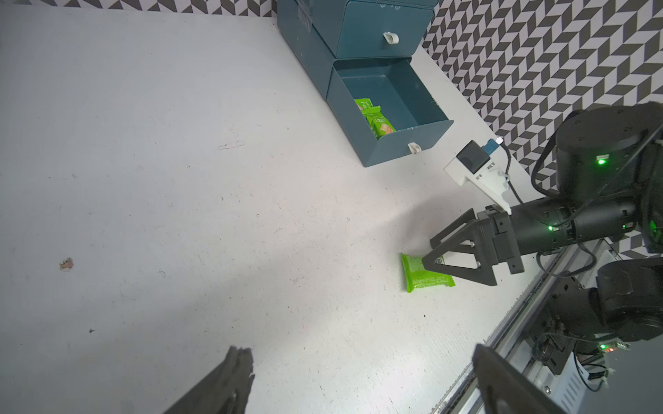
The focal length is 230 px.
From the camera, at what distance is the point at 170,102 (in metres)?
0.343

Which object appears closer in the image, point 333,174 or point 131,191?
point 131,191

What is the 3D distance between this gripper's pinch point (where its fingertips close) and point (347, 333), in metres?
0.203

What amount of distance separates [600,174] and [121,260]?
0.468 meters

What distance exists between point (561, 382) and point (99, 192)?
0.656 meters

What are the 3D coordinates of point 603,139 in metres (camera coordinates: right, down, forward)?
(0.213, -0.066, 0.196)

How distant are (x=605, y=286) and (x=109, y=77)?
73.3 cm

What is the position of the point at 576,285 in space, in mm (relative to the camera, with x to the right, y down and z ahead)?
(428, 113, 440)

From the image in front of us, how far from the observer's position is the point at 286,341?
0.848 feet

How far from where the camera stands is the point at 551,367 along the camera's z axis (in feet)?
1.109

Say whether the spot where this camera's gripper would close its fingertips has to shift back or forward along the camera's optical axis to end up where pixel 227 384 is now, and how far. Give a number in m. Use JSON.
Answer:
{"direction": "back", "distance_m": 0.019}

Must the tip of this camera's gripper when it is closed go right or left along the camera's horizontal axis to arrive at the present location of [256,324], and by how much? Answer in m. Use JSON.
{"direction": "left", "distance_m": 0.103}

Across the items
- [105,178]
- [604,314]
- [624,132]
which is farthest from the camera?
[604,314]

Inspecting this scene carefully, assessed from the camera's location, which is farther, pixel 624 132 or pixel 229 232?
pixel 229 232

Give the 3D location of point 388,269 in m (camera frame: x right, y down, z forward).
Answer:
(0.057, 0.067, 0.337)

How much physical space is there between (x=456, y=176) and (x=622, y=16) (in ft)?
1.713

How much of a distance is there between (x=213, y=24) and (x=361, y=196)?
43.0 cm

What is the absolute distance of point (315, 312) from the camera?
0.921 ft

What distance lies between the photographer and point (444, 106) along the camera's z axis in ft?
1.962

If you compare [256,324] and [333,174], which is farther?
[333,174]

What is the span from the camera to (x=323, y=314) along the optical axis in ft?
0.926

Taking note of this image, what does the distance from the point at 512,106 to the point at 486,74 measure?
0.110 m

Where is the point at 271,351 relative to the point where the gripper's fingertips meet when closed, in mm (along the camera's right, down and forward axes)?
(-85, 82, 155)

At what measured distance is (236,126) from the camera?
0.362 meters

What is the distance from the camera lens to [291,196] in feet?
1.112

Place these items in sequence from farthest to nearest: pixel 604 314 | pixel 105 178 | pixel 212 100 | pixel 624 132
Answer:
pixel 212 100 > pixel 604 314 > pixel 105 178 > pixel 624 132

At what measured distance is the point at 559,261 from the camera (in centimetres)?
47.1
